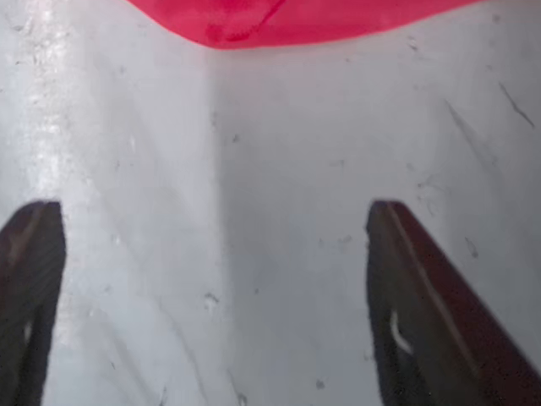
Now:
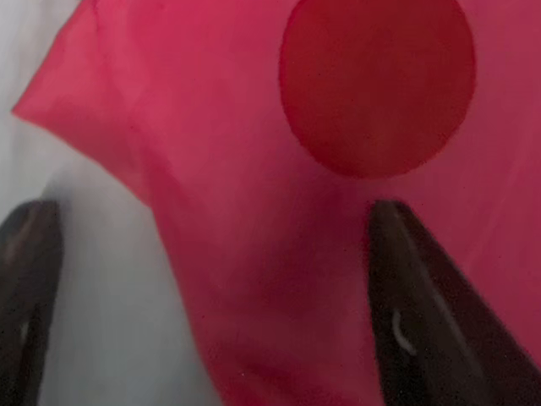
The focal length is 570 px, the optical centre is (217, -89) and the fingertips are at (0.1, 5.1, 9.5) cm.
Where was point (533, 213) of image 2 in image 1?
out of view
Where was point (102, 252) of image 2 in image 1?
[75, 5]
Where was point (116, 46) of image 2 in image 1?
out of view
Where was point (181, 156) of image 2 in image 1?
out of view
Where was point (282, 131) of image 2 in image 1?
out of view
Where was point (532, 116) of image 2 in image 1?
out of view
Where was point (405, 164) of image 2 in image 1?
out of view
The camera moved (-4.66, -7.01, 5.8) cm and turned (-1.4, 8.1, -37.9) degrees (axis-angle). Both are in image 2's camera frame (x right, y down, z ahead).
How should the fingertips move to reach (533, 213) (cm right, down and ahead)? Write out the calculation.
Match in image 1: out of view, so can't triangulate
Depth by eye ≈ 10.3 cm
Right of the camera ≈ 5.8 cm
Down from the camera ≈ 5.1 cm
Offset = (right, down, depth) - fingertips = (5.8, 5.1, 10.3) - (0.1, 5.1, 9.5) = (5.7, 0.0, 0.8) cm
Would closing now pinch that exact spot? no
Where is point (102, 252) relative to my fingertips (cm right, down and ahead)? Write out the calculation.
Match in image 1: (75, 5)
Lens distortion: small
Corrected for the turn = (75, 5) rotated by (1.4, -8.1, 37.9) degrees = (-34, -143)
Parallax in y = -143 - 252 = -395 px
Pixels from centre = -143 - (-89) = -54 px
Depth = (focal length · move down - pixels from centre · move ahead) / parallax = (570 · (-7.01) - (-54) · 5.8) / (-395) = (-3995.7 - (-313.2)) / (-395) = -3682.5 / (-395) = 9.3 cm
Right of the camera ≈ -1.9 cm
Down from the camera ≈ 5.2 cm
Offset = (right, down, depth) - fingertips = (-1.9, 5.2, 9.3) - (0.1, 5.1, 9.5) = (-2.0, 0.1, -0.2) cm
Would closing now pinch that exact spot? yes
